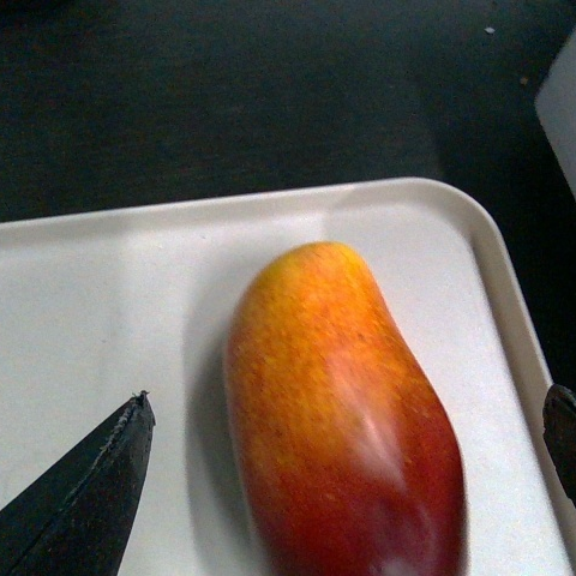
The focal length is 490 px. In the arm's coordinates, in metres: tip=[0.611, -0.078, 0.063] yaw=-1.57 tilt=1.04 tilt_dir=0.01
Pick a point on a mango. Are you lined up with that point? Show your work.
Mango: at (345, 420)
Where the gripper would land, going straight down: (341, 426)
Offset right in the picture ~ 0.001 m
Offset up in the picture ~ 0.001 m
Picture right, in the arm's axes = (cos(yaw), sin(yaw)) = (cos(-1.57), sin(-1.57)) = (0.001, -1.000)
Picture up, in the arm's axes = (-sin(yaw), cos(yaw)) = (1.000, 0.001)
Move = offset right * picture right + offset up * picture up = 0.001 * (0.001, -1.000) + 0.001 * (1.000, 0.001) = (0.001, -0.001) m
Target = tip + move = (0.611, -0.078) + (0.001, -0.001) = (0.612, -0.079) m
Length of the move = sqrt(0.001**2 + (-0.001)**2) = 0.001 m
Lined up (within 0.02 m)? 0.001 < 0.02, so yes
